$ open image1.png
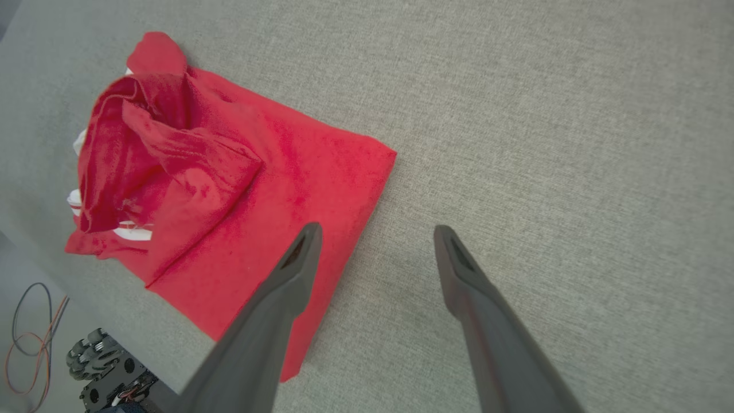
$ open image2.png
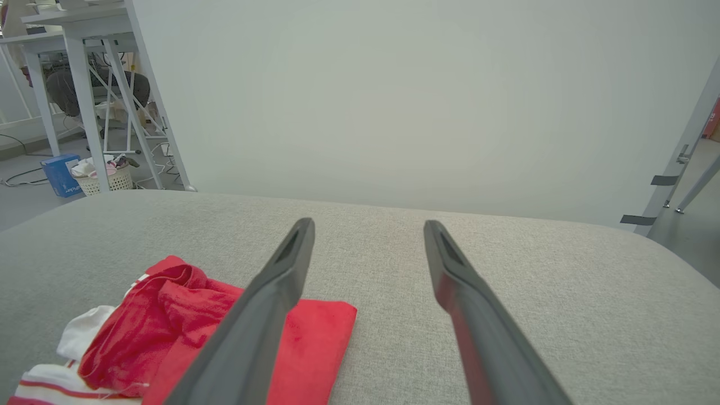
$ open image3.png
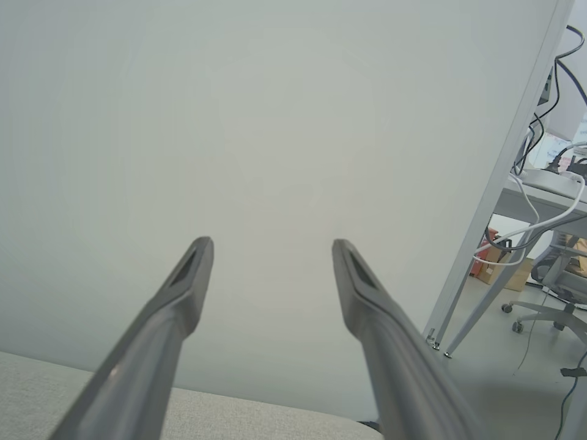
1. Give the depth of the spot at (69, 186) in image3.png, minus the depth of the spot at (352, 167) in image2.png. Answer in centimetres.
-21.7
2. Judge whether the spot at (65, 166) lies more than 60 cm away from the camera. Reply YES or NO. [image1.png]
NO
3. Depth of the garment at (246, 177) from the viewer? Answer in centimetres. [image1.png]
16.2
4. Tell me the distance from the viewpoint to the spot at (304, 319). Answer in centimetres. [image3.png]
54.5
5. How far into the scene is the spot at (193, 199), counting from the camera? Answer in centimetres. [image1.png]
16.3
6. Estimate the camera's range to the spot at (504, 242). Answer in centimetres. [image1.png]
15.1
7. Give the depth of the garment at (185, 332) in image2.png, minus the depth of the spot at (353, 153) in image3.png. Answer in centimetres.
-26.8
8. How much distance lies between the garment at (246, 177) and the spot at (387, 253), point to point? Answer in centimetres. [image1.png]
9.3
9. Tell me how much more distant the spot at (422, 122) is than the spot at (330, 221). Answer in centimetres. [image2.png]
16.0
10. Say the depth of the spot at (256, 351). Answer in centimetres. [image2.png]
6.3
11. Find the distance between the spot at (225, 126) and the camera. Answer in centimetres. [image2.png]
72.9
